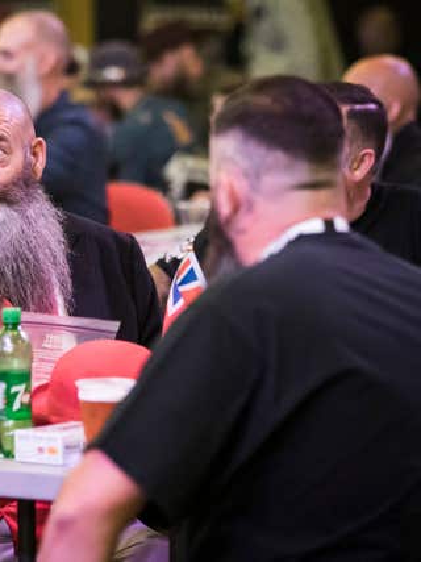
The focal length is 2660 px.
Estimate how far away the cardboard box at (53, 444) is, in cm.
556.4
